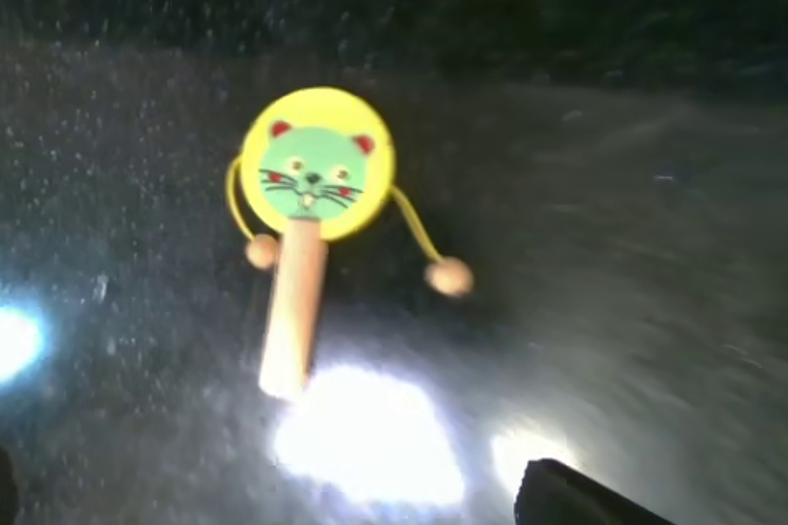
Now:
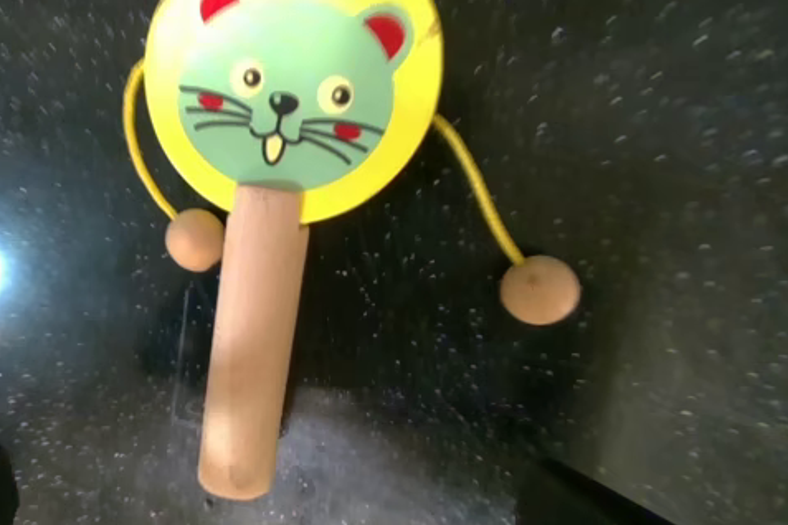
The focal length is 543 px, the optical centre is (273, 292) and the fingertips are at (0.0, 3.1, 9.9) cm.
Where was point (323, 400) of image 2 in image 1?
[333, 346]
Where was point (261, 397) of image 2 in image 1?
[298, 328]
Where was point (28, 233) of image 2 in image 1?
[162, 250]
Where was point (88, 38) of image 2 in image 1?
[206, 145]
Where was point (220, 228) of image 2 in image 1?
[276, 243]
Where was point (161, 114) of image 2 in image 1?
[248, 183]
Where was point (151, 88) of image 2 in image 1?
[244, 170]
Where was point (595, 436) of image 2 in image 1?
[496, 362]
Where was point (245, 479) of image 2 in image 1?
[290, 378]
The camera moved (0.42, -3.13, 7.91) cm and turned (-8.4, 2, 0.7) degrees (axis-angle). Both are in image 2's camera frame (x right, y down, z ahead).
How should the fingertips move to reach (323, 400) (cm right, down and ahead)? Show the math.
Same point in image 1: (333, 346)
Lens distortion: small
With the camera's turn undone = (333, 346) rotated by (8.4, -2, -0.7) degrees = (314, 266)
Parallax in y = 266 − 400 = -134 px
Pixels from centre = 266 − 292 = -26 px
Depth = (focal length × move down − pixels from centre × move ahead) / parallax = (543 × (-3.13) − (-26) × 7.91) / (-134) = (-1699.59 − (-205.66)) / (-134) = -1493.93 / (-134) = 11.1 cm
Right of the camera = (x − centre x) × depth / focal length = (323 − 273) × 11.1 / 543 = 1.0 cm
Down from the camera = (y − centre y) × depth / focal length = (400 − 292) × 11.1 / 543 = 2.2 cm
Offset = (right, down, depth) − fingertips = (1.0, 2.2, 11.1) − (0.0, 3.1, 9.9) = (1.0, -0.9, 1.2) cm
Between the fingers? maybe
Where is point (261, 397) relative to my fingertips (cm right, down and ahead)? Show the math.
Same point in image 1: (298, 328)
Lens distortion: small
With the camera's turn undone = (298, 328) rotated by (8.4, -2, -0.7) degrees = (279, 248)
Parallax in y = 248 − 397 = -149 px
Pixels from centre = 248 − 292 = -44 px
Depth = (focal length × move down − pixels from centre × move ahead) / parallax = (543 × (-3.13) − (-44) × 7.91) / (-149) = (-1699.59 − (-348.04)) / (-149) = -1351.55 / (-149) = 9.1 cm
Right of the camera = (x − centre x) × depth / focal length = (261 − 273) × 9.1 / 543 = -0.2 cm
Down from the camera = (y − centre y) × depth / focal length = (397 − 292) × 9.1 / 543 = 1.8 cm
Offset = (right, down, depth) − fingertips = (-0.2, 1.8, 9.1) − (0.0, 3.1, 9.9) = (-0.2, -1.3, -0.8) cm
Between the fingers? maybe
